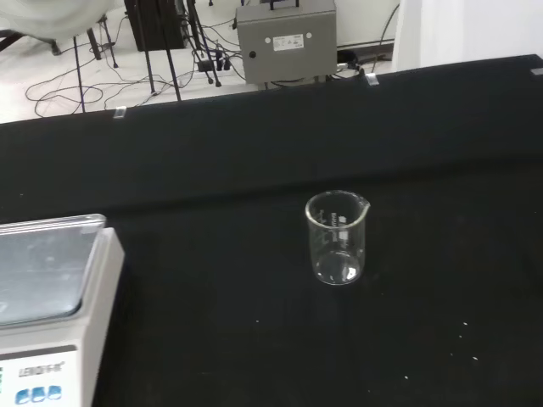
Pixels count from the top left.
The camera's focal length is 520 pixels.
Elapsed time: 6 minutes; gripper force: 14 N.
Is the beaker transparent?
Yes, the beaker is transparent.
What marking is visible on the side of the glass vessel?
The glass vessel bears white printed markings on its side.
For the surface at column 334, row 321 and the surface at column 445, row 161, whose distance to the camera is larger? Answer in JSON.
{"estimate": "surface at column 445, row 161"}
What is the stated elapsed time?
The stated elapsed time is 6 minutes.
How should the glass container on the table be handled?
It should be grasped gently around its sides and kept upright, as it may break if squeezed or dropped.
